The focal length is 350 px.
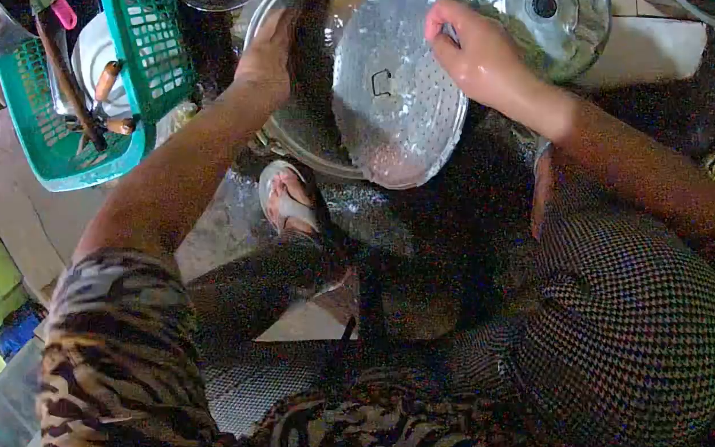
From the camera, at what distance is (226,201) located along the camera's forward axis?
69.4cm

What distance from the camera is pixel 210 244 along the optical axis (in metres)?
0.78

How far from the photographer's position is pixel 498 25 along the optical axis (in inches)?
10.37

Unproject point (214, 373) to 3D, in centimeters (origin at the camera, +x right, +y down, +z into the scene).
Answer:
(-21.3, 23.5, 47.2)

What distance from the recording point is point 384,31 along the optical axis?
402 mm

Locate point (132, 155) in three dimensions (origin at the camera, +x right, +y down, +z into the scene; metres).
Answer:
(-0.295, -0.079, 0.387)

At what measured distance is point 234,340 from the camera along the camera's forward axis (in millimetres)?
517

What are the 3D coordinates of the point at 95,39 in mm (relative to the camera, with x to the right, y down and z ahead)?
(-405, -264, 374)

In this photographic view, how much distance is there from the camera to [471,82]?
0.962 ft

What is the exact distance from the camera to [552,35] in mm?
420

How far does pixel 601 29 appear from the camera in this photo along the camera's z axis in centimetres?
39.1

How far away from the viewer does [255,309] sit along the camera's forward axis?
1.750 feet
